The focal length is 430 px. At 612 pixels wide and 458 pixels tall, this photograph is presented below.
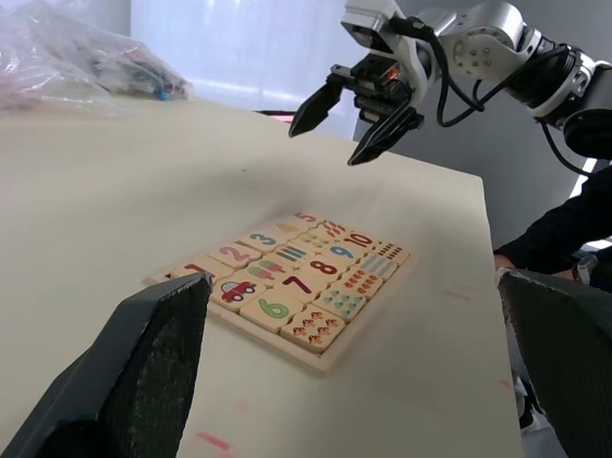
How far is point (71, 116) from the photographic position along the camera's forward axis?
1.820ft

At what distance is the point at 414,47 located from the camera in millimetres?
361

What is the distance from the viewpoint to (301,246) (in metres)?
0.349

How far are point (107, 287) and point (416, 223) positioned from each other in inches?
12.86

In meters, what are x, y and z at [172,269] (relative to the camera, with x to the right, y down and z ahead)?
(-0.086, 0.026, 0.277)

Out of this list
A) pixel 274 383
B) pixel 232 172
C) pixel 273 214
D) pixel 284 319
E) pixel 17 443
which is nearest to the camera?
pixel 17 443

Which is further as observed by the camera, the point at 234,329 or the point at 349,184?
the point at 349,184

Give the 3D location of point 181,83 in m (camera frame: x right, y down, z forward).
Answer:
(-0.234, -0.273, 0.812)

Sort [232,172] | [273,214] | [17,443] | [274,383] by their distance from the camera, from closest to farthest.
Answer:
[17,443] < [274,383] < [273,214] < [232,172]

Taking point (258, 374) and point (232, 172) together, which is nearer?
point (258, 374)

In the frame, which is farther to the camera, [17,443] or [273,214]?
[273,214]

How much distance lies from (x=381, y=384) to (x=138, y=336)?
186 mm

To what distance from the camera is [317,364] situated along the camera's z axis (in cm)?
22.6

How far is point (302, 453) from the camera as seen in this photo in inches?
6.93

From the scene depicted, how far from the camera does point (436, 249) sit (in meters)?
0.415

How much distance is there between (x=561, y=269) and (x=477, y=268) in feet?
2.250

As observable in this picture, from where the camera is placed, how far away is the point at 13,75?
495 mm

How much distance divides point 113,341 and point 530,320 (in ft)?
0.257

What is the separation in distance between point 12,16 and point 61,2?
133 millimetres

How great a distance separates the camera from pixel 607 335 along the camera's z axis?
0.065 m

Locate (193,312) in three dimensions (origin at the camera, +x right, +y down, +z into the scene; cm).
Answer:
(-2.3, 1.7, 8.8)

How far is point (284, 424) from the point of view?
0.615 ft

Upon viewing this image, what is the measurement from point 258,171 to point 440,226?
22.3 cm
